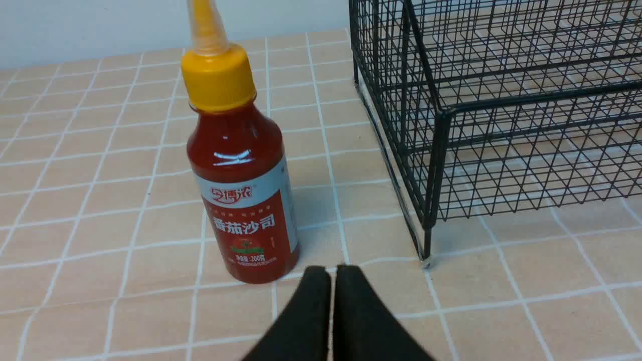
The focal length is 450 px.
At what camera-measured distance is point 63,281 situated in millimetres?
298

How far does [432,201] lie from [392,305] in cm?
6.9

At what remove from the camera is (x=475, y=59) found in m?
0.465

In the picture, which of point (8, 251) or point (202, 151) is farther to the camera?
point (8, 251)

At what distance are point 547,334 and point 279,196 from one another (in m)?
0.165

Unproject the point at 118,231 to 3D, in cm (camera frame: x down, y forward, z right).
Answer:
(3.3, 32.8, -14.7)

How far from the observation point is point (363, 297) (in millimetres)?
96

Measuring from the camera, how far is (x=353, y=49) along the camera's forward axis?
42.3cm

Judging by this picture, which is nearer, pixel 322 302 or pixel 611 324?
pixel 322 302

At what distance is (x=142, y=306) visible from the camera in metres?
0.280

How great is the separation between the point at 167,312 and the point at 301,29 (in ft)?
1.291

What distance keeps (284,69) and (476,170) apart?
0.794ft

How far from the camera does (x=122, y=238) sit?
1.059ft

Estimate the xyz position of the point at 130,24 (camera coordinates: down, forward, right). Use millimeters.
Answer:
(-185, 520, -220)

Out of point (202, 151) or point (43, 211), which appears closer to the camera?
point (202, 151)

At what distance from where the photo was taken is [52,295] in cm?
29.0

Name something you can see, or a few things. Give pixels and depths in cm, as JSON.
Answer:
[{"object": "small red-sauce bottle", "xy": [241, 170], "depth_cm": 22.1}]

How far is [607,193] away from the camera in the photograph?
0.315 m
